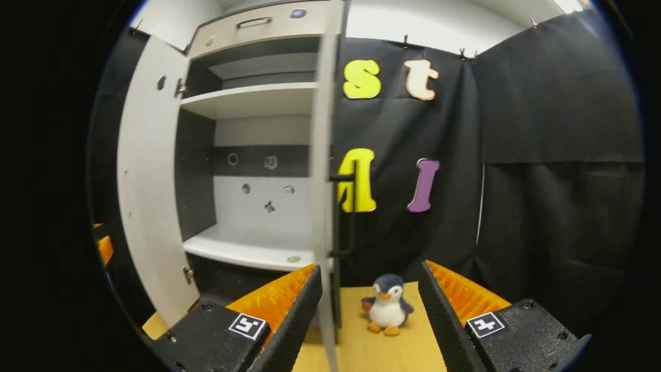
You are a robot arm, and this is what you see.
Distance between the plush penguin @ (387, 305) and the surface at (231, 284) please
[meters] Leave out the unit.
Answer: 0.516
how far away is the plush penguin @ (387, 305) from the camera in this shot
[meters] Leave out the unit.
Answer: 0.537
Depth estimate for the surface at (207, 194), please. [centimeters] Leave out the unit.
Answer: 74.4
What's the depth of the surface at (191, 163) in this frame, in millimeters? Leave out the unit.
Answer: 639
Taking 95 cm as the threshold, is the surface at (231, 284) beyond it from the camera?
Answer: no
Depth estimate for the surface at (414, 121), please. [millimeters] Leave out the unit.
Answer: 954
